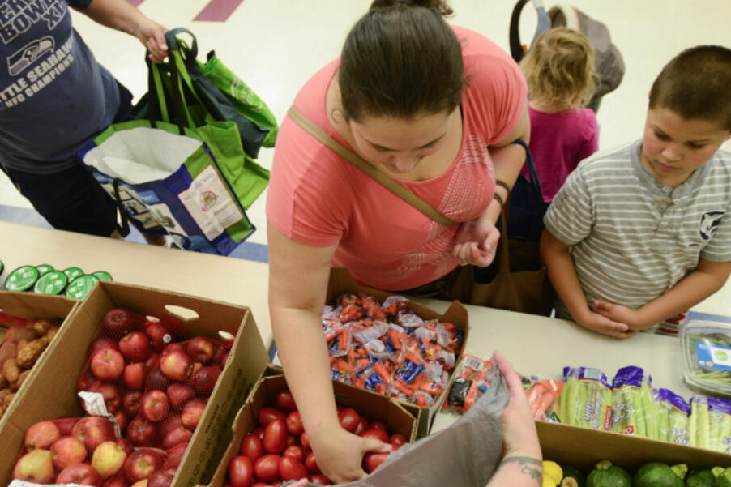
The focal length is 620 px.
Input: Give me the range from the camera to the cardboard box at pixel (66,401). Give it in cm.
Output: It's about 107.7 centimetres away.
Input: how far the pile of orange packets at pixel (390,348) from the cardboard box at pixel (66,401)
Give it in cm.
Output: Approximately 56.7 centimetres.
